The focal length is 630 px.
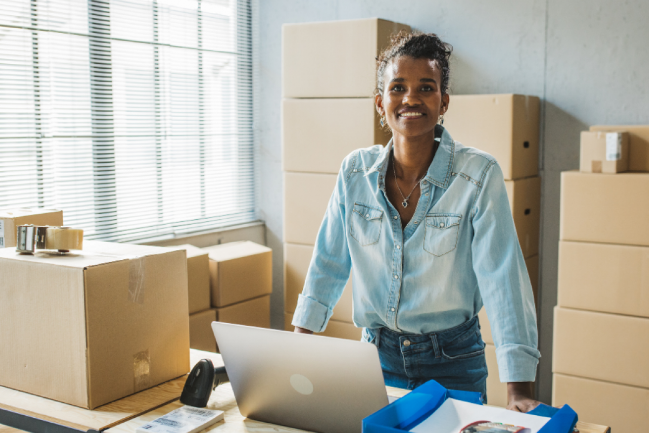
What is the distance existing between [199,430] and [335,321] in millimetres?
2319

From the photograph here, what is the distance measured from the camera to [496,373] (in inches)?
121

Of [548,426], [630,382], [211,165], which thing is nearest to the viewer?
[548,426]

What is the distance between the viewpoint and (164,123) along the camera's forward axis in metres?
3.56

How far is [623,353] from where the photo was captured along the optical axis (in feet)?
8.93

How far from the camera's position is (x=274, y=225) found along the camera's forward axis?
427cm

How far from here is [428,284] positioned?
148 cm

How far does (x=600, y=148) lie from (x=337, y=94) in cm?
135

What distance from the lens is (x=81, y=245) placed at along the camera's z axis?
146 centimetres

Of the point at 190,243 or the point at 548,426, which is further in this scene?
the point at 190,243

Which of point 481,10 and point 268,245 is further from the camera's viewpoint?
point 268,245

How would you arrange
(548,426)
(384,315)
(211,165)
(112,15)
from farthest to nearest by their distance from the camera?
1. (211,165)
2. (112,15)
3. (384,315)
4. (548,426)

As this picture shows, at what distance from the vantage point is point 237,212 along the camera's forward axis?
4.16m

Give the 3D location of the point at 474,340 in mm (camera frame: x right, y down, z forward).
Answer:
(365, 303, 1526)

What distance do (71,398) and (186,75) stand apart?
2642 millimetres

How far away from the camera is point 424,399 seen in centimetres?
112

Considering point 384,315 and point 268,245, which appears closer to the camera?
point 384,315

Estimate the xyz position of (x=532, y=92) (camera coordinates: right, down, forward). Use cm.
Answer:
(108, -65, 326)

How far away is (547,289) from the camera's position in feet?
10.8

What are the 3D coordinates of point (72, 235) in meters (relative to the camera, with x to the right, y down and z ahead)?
(-0.58, 0.04, 1.45)

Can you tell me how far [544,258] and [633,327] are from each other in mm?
685

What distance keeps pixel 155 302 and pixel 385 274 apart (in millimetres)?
555

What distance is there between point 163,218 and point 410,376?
2.39 m
